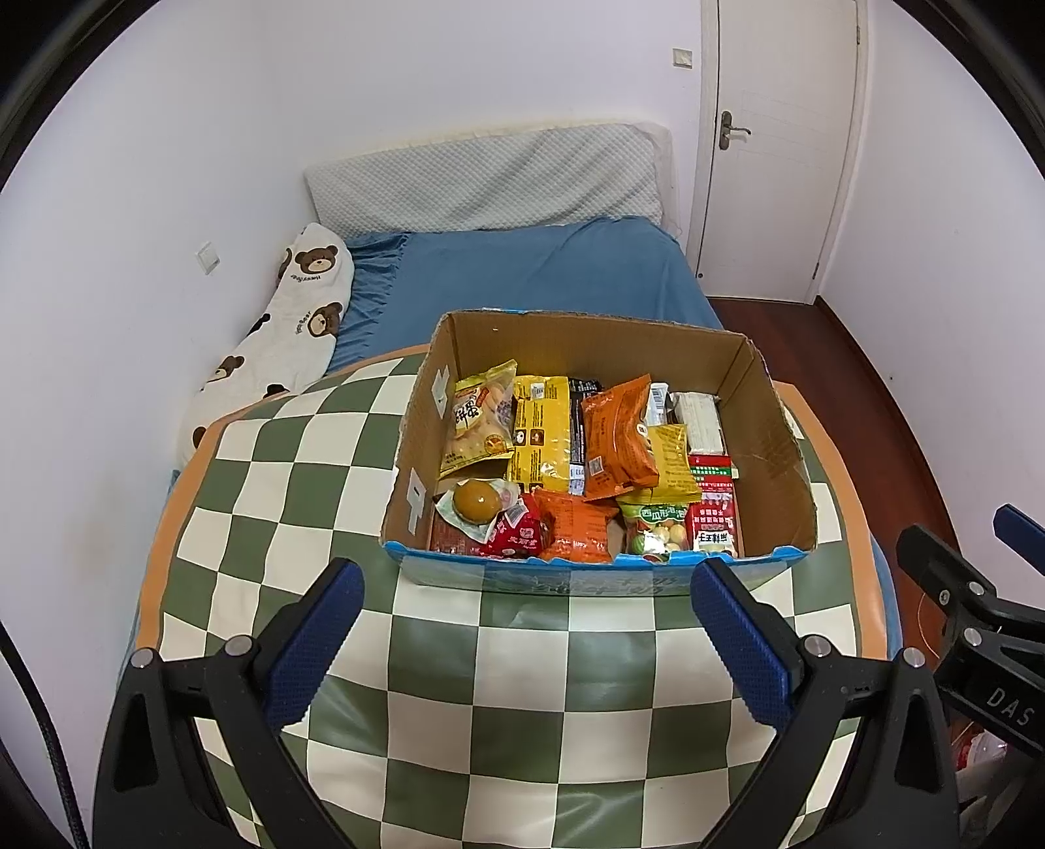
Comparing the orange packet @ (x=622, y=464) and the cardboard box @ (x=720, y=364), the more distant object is the cardboard box.
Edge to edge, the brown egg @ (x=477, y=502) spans 4.2 cm.
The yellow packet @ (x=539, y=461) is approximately 5.4 cm in width.
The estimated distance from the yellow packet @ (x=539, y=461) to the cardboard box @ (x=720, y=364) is 23.9 cm.
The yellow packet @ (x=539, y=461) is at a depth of 37.0 cm.
